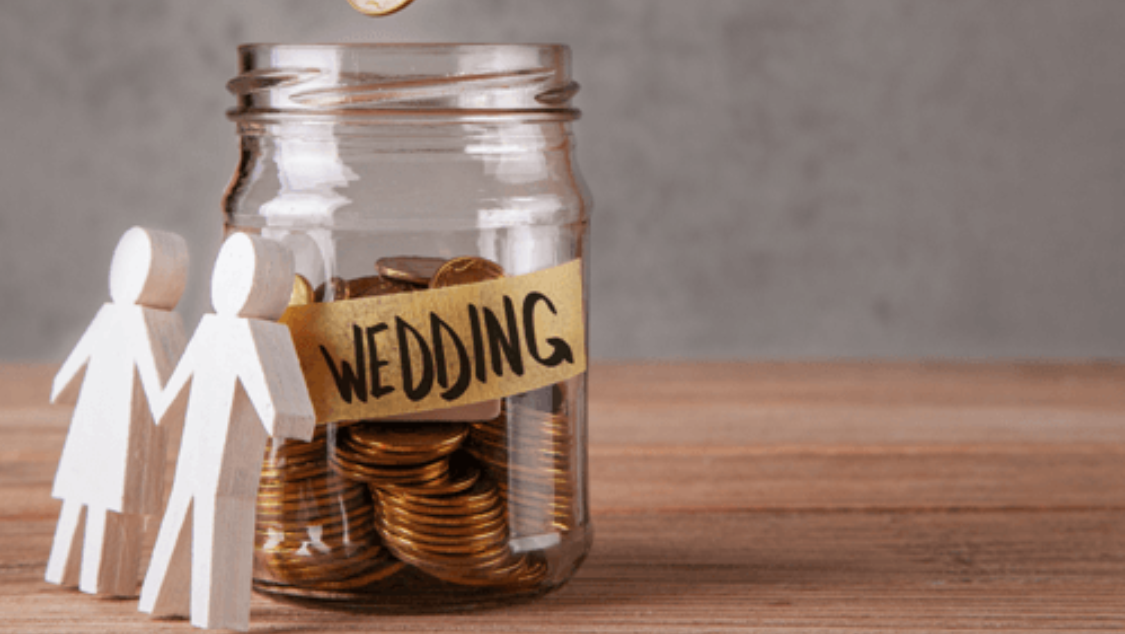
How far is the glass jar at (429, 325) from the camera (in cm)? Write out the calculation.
Endpoints: (408, 44), (404, 607)
Real size ≈ 10.5 cm
Size in pixels = √((408 - 404)² + (607 - 44)²) = 563 px
Focal length ≈ 2880 px
Depth = focal length · real size / size in pixels = 2880 · 10.5 / 563 = 53.7 cm
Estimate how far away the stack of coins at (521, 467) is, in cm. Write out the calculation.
Endpoints: (521, 404), (521, 551)
Real size ≈ 2.7 cm
Size in pixels = 551 - 404 = 147 px
Depth = focal length · real size / size in pixels = 2880 · 2.7 / 147 = 52.9 cm
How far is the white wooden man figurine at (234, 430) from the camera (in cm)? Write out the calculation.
Endpoints: (281, 244), (155, 616)
Real size ≈ 7.0 cm
Size in pixels = √((281 - 155)² + (616 - 244)²) = 393 px
Depth = focal length · real size / size in pixels = 2880 · 7.0 / 393 = 51.3 cm
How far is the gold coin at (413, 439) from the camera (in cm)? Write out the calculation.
Endpoints: (344, 441), (463, 441)
Real size ≈ 2.2 cm
Size in pixels = 463 - 344 = 119 px
Depth = focal length · real size / size in pixels = 2880 · 2.2 / 119 = 53.2 cm
